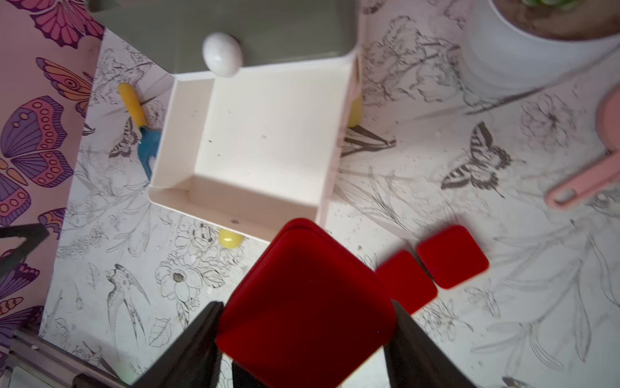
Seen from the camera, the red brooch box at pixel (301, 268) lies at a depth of 7.9 cm.
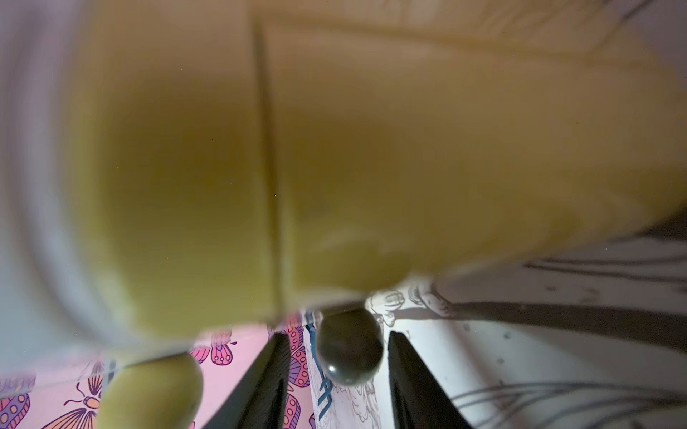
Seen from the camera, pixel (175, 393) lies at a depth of 8.1 cm.
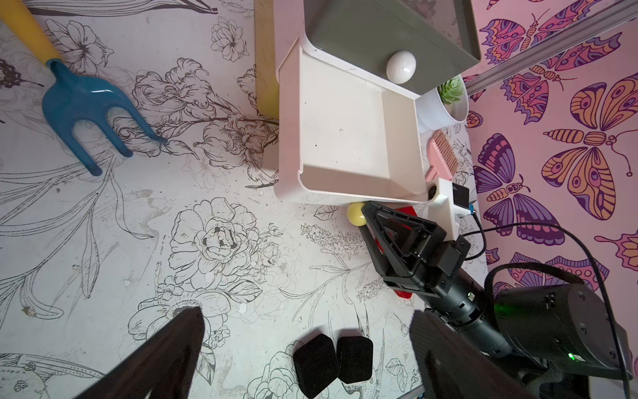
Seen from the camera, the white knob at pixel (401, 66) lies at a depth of 22.6 cm.
